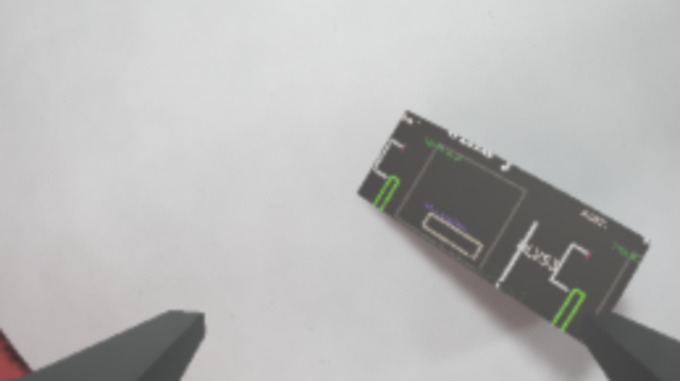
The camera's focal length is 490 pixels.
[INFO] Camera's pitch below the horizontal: 79 deg
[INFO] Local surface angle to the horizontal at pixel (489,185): 25 deg
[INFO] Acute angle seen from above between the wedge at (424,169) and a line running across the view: 31 deg
